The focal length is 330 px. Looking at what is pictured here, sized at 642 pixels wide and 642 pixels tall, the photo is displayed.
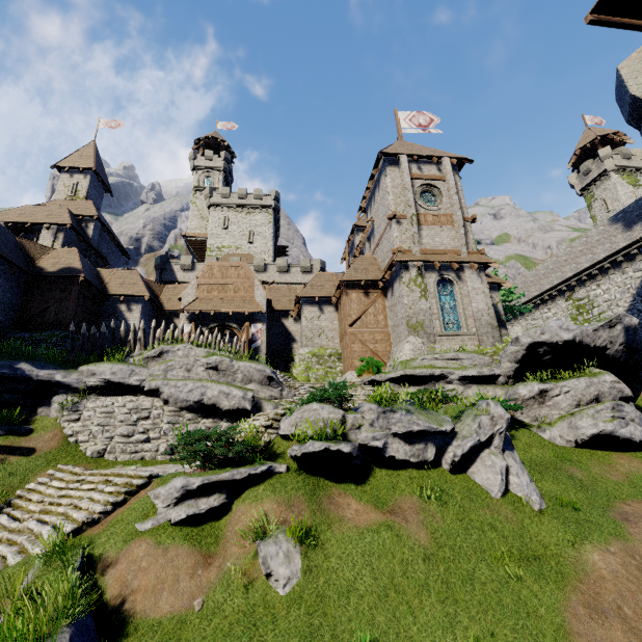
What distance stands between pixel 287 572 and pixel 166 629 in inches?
96.1

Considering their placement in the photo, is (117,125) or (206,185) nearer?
(117,125)

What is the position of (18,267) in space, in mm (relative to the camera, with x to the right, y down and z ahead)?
(-18342, -3272, 20130)

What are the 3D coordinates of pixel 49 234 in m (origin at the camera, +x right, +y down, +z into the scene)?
(-21.03, -6.76, 25.69)

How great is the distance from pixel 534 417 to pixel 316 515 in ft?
37.6

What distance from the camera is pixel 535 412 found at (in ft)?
48.7

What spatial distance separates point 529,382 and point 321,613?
12994 millimetres

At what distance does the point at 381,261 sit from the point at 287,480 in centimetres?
1946

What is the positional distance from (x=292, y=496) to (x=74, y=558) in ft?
15.9

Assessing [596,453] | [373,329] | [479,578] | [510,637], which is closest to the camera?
[510,637]

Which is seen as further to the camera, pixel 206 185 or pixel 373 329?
pixel 206 185

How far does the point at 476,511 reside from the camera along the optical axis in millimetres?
9163

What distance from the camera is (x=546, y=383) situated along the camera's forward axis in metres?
14.8

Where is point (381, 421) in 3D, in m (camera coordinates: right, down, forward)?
(1.94, 3.17, 10.59)

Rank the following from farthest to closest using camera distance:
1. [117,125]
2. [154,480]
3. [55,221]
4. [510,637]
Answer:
[117,125], [55,221], [154,480], [510,637]

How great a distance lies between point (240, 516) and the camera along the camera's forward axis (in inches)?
333

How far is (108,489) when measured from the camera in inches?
389

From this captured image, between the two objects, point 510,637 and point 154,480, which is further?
point 154,480

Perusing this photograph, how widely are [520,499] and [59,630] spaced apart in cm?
1102

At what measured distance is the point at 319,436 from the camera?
942 centimetres

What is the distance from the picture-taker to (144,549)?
25.2ft

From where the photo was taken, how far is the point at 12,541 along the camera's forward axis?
29.8ft

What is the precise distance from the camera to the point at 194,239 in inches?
2055
